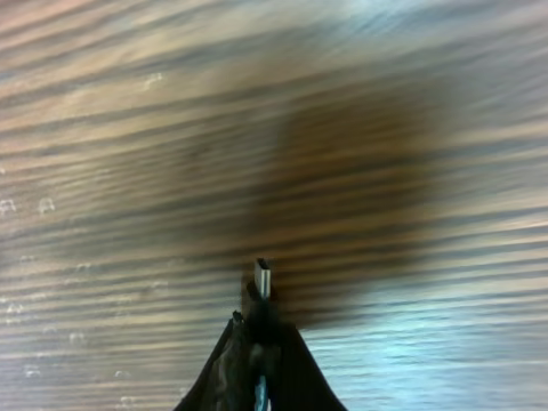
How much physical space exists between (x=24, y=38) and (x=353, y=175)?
0.293 ft

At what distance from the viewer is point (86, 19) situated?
8.9 centimetres

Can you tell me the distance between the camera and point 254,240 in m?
0.099

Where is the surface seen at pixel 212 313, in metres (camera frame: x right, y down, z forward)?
(-0.018, 0.031, 0.108)

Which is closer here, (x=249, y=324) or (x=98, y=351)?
(x=249, y=324)

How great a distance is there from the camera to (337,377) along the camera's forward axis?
4.25 inches

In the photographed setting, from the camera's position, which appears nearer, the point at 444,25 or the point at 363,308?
the point at 444,25

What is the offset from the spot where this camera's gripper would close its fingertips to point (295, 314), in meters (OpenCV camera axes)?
(0.006, -0.004, 0.009)

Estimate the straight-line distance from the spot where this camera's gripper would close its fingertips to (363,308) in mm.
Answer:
26

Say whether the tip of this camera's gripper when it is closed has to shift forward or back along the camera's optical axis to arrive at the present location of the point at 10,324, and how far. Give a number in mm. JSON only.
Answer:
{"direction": "forward", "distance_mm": 24}

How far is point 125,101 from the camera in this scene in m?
0.093

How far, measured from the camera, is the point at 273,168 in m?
0.093

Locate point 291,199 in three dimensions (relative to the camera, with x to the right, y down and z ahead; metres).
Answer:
(0.005, -0.002, 0.095)

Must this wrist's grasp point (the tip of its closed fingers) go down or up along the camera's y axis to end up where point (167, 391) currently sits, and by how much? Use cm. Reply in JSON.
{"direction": "down", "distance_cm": 2.5}

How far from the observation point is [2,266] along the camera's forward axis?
11.3 centimetres

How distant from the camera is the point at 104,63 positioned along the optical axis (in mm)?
91

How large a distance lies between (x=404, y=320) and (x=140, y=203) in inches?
3.08

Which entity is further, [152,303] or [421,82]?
[152,303]

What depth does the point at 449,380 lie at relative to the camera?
0.103 m

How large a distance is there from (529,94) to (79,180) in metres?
0.113

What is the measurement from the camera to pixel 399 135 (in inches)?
3.42

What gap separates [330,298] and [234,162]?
0.045 metres

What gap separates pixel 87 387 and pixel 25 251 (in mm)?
50

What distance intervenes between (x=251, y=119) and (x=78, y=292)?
75 mm

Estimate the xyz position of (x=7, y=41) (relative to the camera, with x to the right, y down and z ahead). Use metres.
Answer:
(-0.068, -0.042, 0.093)
